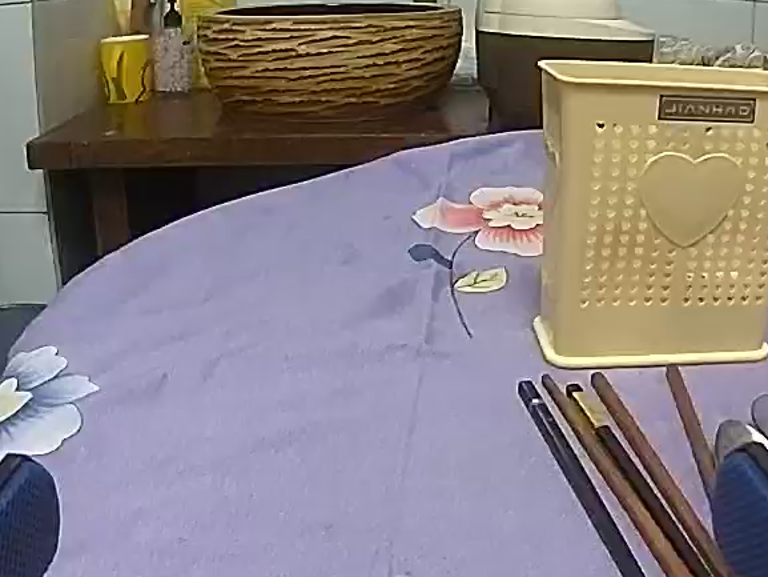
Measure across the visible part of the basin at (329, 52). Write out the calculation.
Actual size ~ 14.5 cm
Opposite edges: (328, 4), (328, 117)
Size in pixels = 117 - 4 = 113 px
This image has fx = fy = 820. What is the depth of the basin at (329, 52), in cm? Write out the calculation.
Depth = focal length * actual size / size in pixels = 820 * 14.5 / 113 = 105.2 cm
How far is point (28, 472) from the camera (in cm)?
9.8
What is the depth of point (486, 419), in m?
0.373
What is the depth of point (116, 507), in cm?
30.4
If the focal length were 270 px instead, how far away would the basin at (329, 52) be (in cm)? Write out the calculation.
Depth = focal length * actual size / size in pixels = 270 * 14.5 / 113 = 34.6 cm
